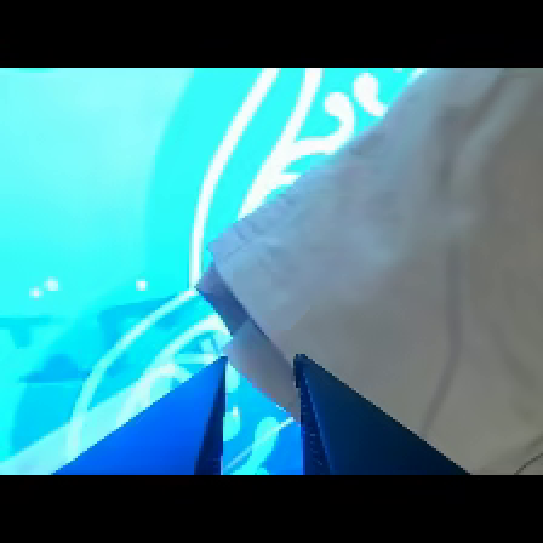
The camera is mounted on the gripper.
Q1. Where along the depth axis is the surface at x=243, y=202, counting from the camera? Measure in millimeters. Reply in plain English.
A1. The photo places the surface at x=243, y=202 at a depth of 270 millimeters.

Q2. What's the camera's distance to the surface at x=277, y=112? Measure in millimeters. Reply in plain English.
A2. From the lens, the surface at x=277, y=112 is about 260 millimeters away.

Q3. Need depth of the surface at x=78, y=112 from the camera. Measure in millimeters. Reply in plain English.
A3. The distance between the camera and the surface at x=78, y=112 comes out to 248 millimeters.

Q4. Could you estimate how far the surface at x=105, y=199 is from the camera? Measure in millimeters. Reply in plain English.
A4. Along the camera's viewing axis, the surface at x=105, y=199 is 260 millimeters out.

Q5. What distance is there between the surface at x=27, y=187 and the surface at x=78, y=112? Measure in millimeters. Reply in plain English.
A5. From the surface at x=27, y=187 to the surface at x=78, y=112 it is 40 millimeters.

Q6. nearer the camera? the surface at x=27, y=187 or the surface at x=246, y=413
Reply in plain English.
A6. Out of the surface at x=27, y=187 and the surface at x=246, y=413, closest to the camera is the surface at x=27, y=187.

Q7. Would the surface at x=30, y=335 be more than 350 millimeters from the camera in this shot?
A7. No.

